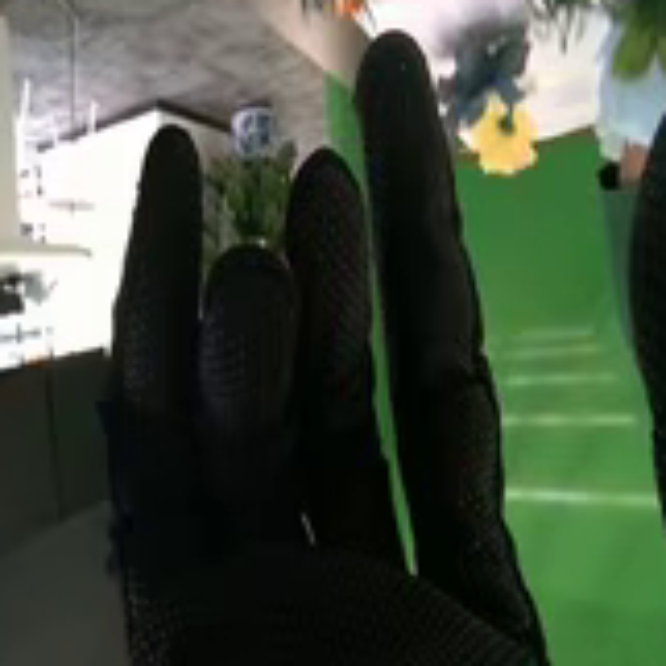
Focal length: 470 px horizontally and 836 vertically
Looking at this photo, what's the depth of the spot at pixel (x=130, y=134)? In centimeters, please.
Close to 291.6 cm.
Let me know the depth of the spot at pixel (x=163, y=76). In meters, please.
I'd say 2.408 m.
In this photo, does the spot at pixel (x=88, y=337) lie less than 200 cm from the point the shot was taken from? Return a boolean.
false
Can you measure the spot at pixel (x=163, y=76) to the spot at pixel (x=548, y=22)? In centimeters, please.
Straight line: 248.8 cm.
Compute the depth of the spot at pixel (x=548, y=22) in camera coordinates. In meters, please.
It's about 0.222 m away.
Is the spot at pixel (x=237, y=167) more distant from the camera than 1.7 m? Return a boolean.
true
